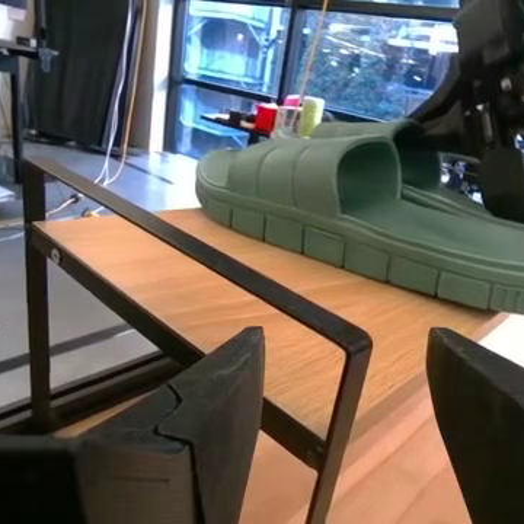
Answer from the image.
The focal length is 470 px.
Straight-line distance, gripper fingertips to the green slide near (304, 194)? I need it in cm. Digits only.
13.3
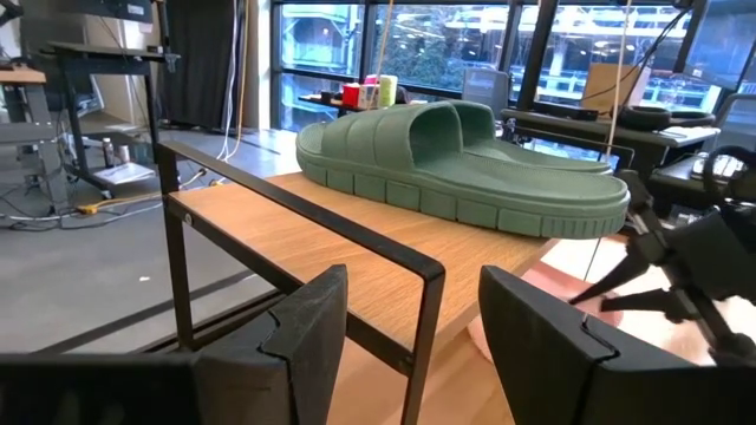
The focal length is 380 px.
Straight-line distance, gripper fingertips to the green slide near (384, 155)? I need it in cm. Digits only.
13.4
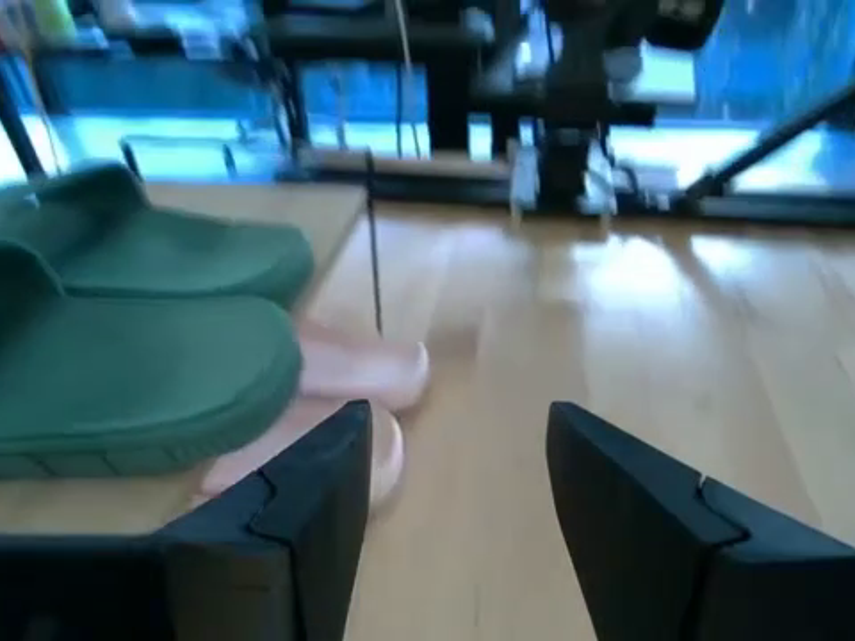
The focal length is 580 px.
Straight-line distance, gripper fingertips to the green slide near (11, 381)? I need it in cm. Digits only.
20.5
